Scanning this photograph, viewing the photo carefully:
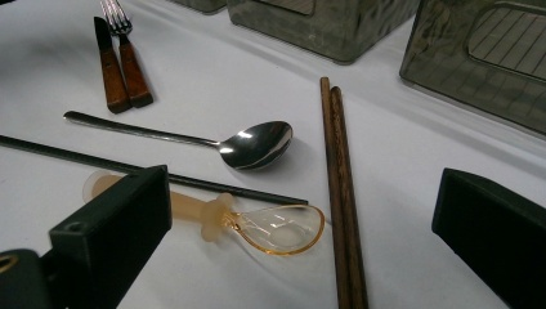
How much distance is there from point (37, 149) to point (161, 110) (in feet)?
0.289

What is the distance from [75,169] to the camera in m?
0.182

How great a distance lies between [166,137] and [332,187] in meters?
0.115

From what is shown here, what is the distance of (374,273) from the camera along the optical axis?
12.3cm

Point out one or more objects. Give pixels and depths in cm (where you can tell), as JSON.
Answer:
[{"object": "metal spoon", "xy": [258, 146], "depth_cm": 15.6}, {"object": "amber plastic spoon", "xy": [271, 228], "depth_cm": 13.9}, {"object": "black chopstick", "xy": [129, 169]}]

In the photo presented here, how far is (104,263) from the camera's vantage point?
0.059 meters

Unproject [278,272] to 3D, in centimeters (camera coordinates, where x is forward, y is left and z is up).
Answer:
(12.7, -0.3, -5.4)

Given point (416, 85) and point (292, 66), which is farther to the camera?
point (292, 66)

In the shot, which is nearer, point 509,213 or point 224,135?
point 509,213

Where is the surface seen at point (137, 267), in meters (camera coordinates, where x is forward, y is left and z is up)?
(0.071, 0.034, -0.029)

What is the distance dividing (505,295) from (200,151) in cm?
15.7

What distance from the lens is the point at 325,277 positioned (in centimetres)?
12.3

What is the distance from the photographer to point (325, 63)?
0.747ft

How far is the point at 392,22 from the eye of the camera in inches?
9.42

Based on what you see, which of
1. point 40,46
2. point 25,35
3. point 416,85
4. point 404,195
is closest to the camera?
point 404,195

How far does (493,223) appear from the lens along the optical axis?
68 mm

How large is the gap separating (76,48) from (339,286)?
343 mm

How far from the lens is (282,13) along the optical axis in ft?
0.768
